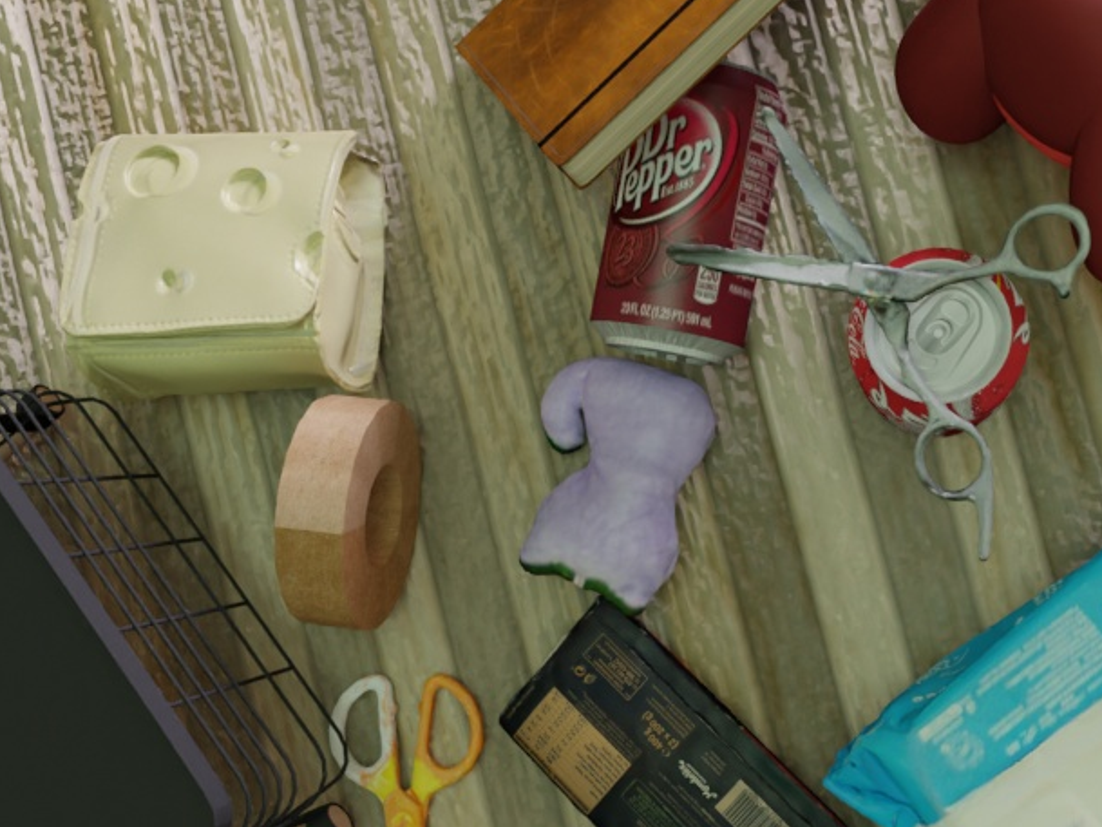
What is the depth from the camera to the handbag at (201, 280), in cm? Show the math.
Edge pixels: (63, 263), (384, 263)
Real size parallel to the image plane ≈ 13.4 cm
Apparent size = 384 - 63 = 321 px
Focal length ≈ 1660 px
Distance from the camera = focal length · real size / apparent size = 1660 · 13.4 / 321 = 69.3 cm
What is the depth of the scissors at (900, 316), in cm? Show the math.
Edge pixels: (668, 250), (1021, 368)
Real size parallel to the image plane ≈ 12.7 cm
Apparent size = √((1021 - 668)² + (368 - 250)²) = 372 px
Distance from the camera = focal length · real size / apparent size = 1660 · 12.7 / 372 = 56.7 cm
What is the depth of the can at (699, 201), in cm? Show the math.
Edge pixels: (722, 65), (668, 357)
Real size parallel to the image plane ≈ 11.9 cm
Apparent size = √((722 - 668)² + (357 - 65)²) = 297 px
Distance from the camera = focal length · real size / apparent size = 1660 · 11.9 / 297 = 66.5 cm
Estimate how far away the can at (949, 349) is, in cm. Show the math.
Edge pixels: (920, 249), (920, 431)
Real size parallel to the image plane ≈ 6.8 cm
Apparent size = 431 - 249 = 182 px
Distance from the camera = focal length · real size / apparent size = 1660 · 6.8 / 182 = 62.0 cm
